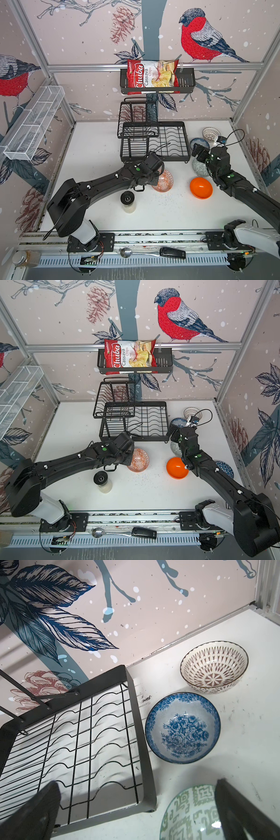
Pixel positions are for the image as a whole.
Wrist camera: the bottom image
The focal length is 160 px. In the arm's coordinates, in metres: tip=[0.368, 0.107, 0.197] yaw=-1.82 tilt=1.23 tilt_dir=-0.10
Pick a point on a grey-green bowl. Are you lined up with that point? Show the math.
Grey-green bowl: at (188, 812)
Where the gripper would land if it went straight down: (182, 820)
Error right in the picture ~ 0.007 m
Error up in the picture ~ 0.008 m
Picture right, in the arm's axes = (cos(yaw), sin(yaw)) = (cos(-1.82), sin(-1.82)) = (-0.247, -0.969)
Picture up, in the arm's axes = (-sin(yaw), cos(yaw)) = (0.969, -0.247)
Move = error right * picture right + error up * picture up = 0.007 * (-0.247, -0.969) + 0.008 * (0.969, -0.247) = (0.006, -0.009) m
New position = tip + move = (0.368, 0.107) + (0.006, -0.009) = (0.374, 0.098) m
Distance to move = sqrt(0.006**2 + (-0.009)**2) = 0.011 m
Lined up (within 0.02 m)? 0.011 < 0.02, so yes
